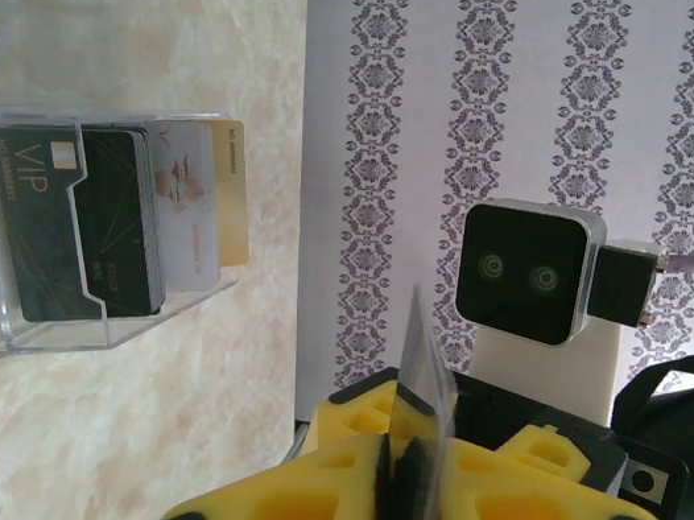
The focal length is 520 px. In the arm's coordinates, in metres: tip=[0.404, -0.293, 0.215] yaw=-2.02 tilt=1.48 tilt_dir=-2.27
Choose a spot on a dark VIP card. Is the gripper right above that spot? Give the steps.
Dark VIP card: at (36, 160)
Where the gripper would land: left of the picture
Gap right in the picture: about 0.126 m
Gap up in the picture: about -0.016 m
Picture right, in the arm's axes = (cos(yaw), sin(yaw)) = (cos(-2.02), sin(-2.02)) = (-0.434, -0.901)
Picture up, in the arm's axes = (-sin(yaw), cos(yaw)) = (0.901, -0.434)
Move = gap right * picture right + gap up * picture up = 0.126 * (-0.434, -0.901) + (-0.016) * (0.901, -0.434) = (-0.069, -0.107) m
New position = tip + move = (0.404, -0.293) + (-0.069, -0.107) = (0.335, -0.400) m
Distance to move = sqrt((-0.069)^2 + (-0.107)^2) = 0.127 m
Lined up (within 0.02 m)? 0.127 >= 0.02, so no
